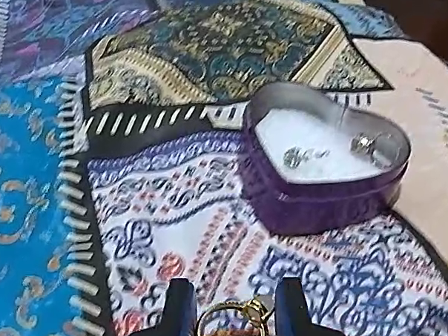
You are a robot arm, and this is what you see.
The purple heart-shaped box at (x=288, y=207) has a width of 0.092 m.
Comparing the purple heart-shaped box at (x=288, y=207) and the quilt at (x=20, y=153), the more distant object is the quilt.
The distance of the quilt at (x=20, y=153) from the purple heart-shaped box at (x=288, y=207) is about 0.183 m.
